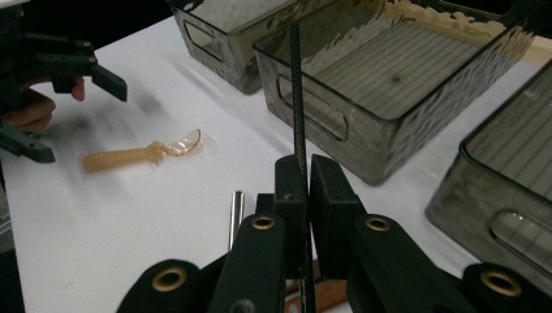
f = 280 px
the spot at pixel 421,94 depth value - 29.2 cm.
the spot at pixel 441,192 / the spot at pixel 421,94 distance - 14.8 cm.
the spot at pixel 462,153 range from camera - 15.2 cm.
measured depth of the spot at pixel 441,192 - 18.2 cm.
the spot at pixel 113,277-the spot at pixel 262,121 closer to camera - The spot at pixel 113,277.
viewer distance to the spot at pixel 106,121 - 34.4 cm.
range the spot at pixel 106,121 to the spot at pixel 249,13 - 26.4 cm.
